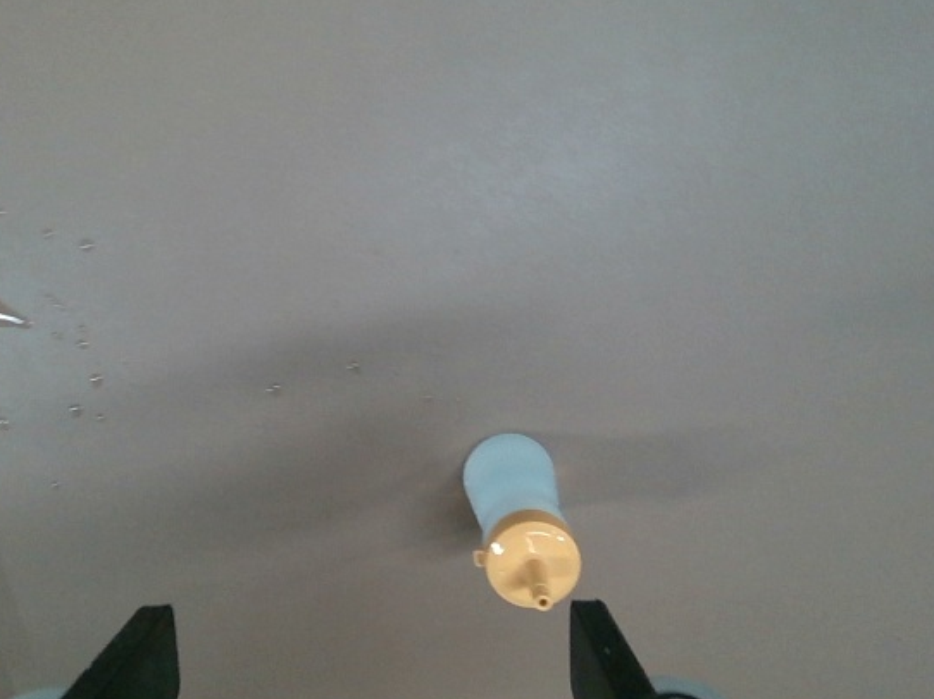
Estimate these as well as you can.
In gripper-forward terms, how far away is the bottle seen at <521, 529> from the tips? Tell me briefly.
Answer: 204 millimeters or so.
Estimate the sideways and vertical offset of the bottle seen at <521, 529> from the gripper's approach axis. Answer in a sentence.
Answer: Go 70 millimeters right and 55 millimeters down.
